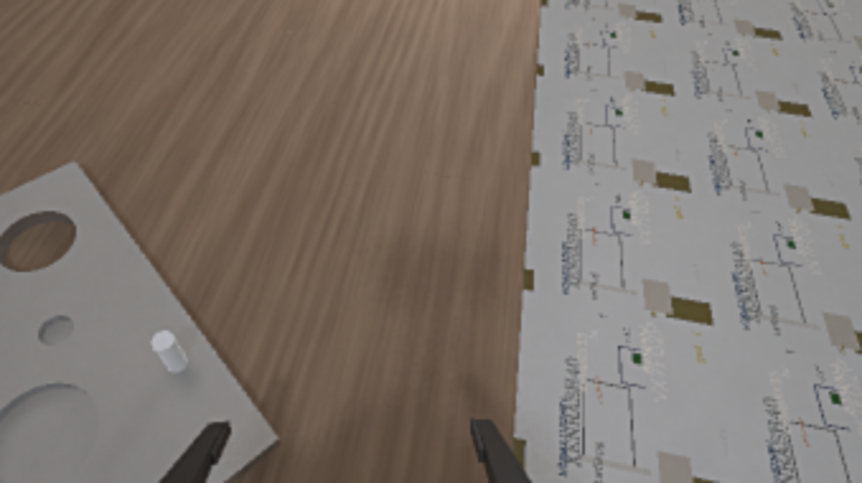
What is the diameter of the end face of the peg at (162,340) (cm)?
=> 0.9 cm.
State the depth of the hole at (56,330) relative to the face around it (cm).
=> 0.4 cm.
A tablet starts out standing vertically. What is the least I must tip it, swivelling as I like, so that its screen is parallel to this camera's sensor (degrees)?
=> 54°.
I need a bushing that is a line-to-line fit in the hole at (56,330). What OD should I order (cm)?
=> 1.5 cm.
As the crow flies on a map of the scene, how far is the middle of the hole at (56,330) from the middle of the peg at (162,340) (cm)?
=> 5.8 cm.
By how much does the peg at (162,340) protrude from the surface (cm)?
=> 2.2 cm.
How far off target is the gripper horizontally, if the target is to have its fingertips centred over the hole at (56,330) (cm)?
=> 14.5 cm.
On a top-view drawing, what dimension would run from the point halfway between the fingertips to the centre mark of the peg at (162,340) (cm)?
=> 8.8 cm.
